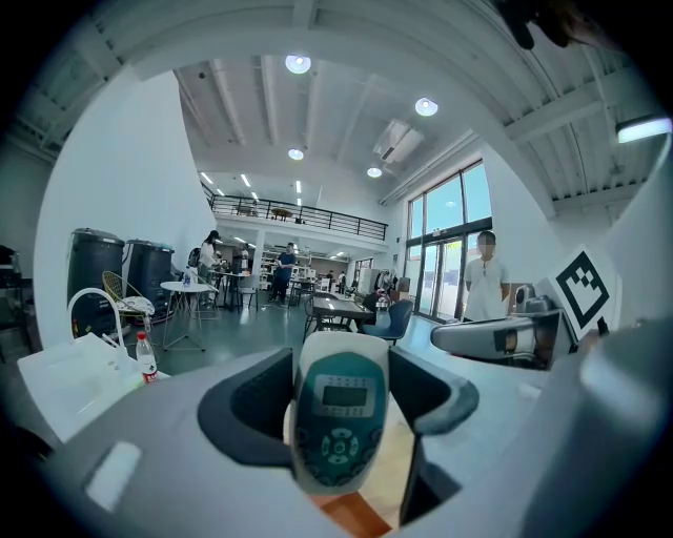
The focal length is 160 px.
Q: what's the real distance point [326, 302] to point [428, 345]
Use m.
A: It comes to 2.08 meters.
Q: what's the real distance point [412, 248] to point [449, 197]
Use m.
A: It comes to 2.17 meters.
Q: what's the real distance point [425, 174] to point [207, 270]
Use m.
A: It comes to 6.64 meters.
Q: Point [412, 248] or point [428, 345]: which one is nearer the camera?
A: Point [428, 345] is in front.
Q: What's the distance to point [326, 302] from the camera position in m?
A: I'd estimate 1.87 meters.
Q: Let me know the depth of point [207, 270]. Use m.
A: Close to 2.63 meters.
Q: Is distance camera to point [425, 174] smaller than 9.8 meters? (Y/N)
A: Y
